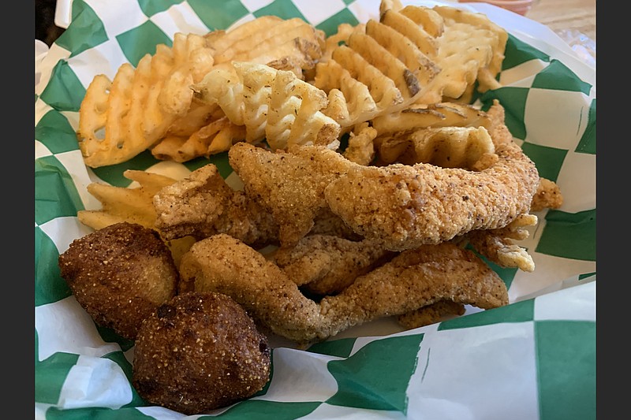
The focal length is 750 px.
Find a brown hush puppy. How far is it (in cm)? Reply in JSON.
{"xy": [200, 354], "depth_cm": 22.2}
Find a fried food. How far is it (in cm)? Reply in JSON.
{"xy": [350, 302], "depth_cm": 25.2}
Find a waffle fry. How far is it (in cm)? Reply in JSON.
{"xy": [270, 105], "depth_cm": 25.2}
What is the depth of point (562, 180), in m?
0.293
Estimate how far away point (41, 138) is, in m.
0.269
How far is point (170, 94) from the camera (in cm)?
25.9
